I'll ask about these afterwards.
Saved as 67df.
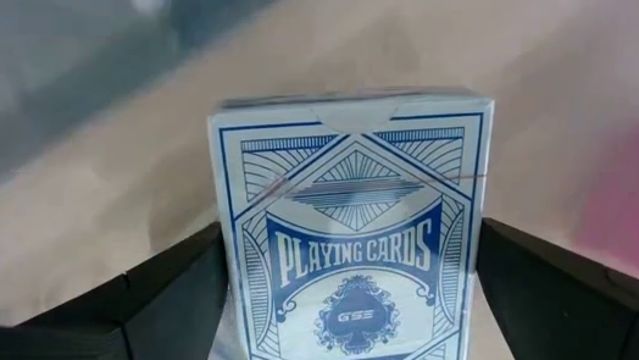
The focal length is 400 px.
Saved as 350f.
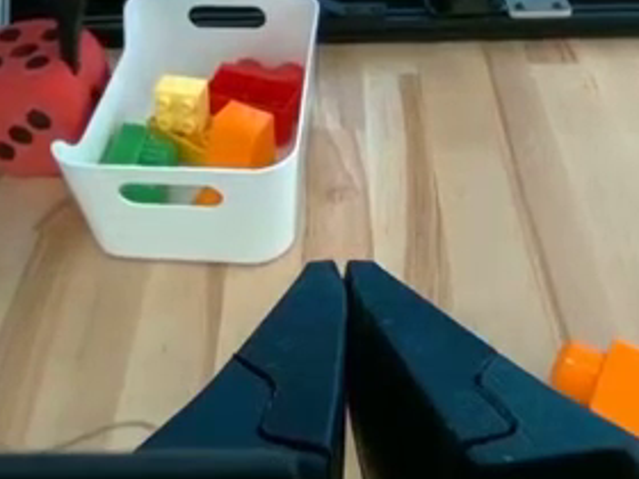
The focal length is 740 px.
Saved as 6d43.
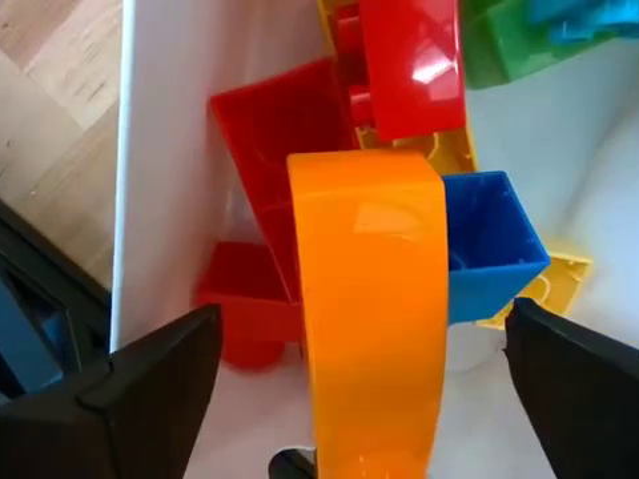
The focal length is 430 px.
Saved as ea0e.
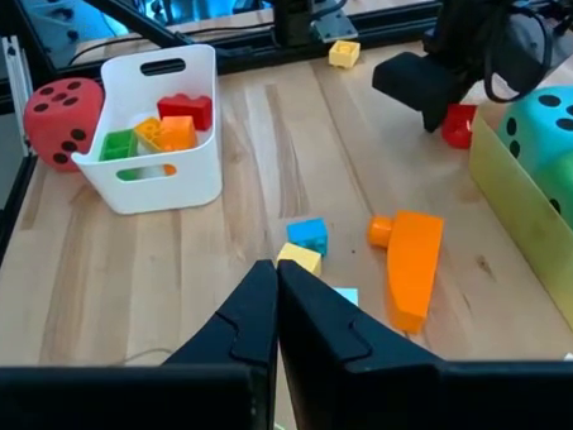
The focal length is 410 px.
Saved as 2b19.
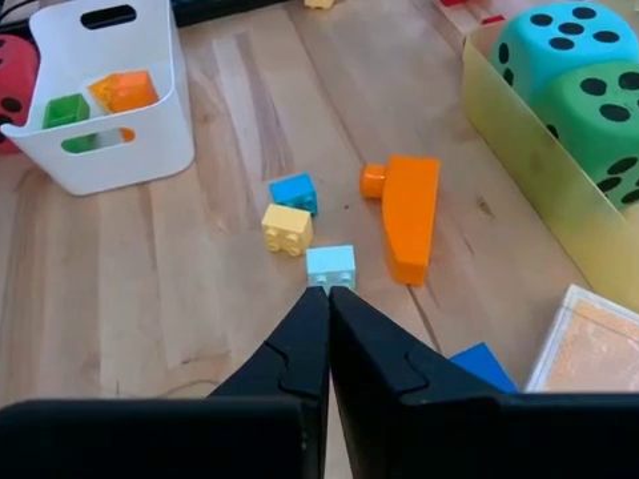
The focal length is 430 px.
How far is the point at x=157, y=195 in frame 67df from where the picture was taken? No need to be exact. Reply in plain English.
Its depth is about 15 cm.
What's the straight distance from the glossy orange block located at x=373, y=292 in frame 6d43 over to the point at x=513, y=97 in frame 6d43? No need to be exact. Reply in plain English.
Just about 10 cm.
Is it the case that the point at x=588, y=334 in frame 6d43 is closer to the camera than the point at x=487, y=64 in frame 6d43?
Yes
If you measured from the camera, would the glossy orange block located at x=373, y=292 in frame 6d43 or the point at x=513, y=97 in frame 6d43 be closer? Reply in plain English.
The nearer one is the glossy orange block located at x=373, y=292 in frame 6d43.
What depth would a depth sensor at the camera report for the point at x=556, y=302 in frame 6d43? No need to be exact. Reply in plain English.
Close to 15 cm.
